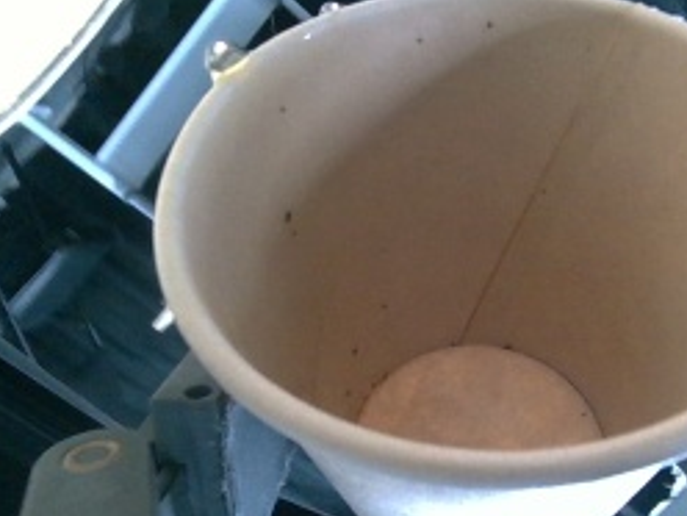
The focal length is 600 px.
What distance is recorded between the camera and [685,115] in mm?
73

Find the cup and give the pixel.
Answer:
(502, 228)

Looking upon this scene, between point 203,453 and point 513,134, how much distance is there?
6.3 cm

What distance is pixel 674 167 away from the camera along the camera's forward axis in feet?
0.252

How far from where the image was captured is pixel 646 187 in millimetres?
82

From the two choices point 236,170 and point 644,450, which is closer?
point 644,450

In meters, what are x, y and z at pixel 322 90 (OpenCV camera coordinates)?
(-0.002, -0.022, 0.082)

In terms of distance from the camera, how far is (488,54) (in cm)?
8.4

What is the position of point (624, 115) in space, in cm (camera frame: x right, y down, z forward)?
(4.0, -2.0, 8.1)

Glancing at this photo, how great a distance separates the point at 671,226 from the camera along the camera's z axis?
0.259 ft

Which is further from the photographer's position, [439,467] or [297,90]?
[297,90]

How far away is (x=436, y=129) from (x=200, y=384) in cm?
5.1

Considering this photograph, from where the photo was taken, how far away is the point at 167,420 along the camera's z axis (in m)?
0.067

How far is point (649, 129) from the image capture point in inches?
3.10

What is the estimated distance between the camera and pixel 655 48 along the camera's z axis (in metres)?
0.074

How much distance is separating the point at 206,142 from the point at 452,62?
0.123ft
